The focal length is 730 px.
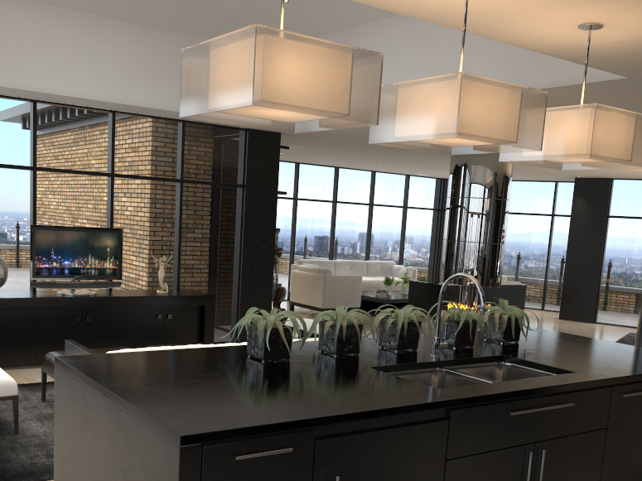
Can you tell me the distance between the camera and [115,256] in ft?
26.1

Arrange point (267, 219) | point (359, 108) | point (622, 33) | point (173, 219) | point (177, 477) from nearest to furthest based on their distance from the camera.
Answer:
point (177, 477) < point (359, 108) < point (622, 33) < point (173, 219) < point (267, 219)

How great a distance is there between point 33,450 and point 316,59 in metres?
3.56

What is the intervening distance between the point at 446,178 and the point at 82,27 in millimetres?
10827

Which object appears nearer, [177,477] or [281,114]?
[177,477]

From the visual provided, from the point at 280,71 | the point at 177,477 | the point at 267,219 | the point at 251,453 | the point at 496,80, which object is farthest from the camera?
the point at 267,219

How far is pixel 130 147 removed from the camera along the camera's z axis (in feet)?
27.9

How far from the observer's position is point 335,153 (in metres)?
12.2

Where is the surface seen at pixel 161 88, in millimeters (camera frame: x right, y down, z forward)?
(-1701, -1604, 8018)

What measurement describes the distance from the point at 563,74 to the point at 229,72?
365 centimetres

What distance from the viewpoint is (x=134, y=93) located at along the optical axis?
7.84 m

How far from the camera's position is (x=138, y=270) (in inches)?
340

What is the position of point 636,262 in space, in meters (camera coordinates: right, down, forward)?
(5.85, 0.41, 13.79)

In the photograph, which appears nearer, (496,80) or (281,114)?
(281,114)

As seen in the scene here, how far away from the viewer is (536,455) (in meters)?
2.95

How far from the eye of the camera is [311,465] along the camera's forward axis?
226cm

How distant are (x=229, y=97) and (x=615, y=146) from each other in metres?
2.06

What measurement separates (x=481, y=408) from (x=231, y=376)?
3.15 ft

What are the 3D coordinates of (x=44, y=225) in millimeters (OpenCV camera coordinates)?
(-2838, -152, 7495)

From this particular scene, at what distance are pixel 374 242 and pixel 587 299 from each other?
4513 mm

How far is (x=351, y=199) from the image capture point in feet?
51.1

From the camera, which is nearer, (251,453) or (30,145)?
(251,453)

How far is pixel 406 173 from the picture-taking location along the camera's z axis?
52.6ft
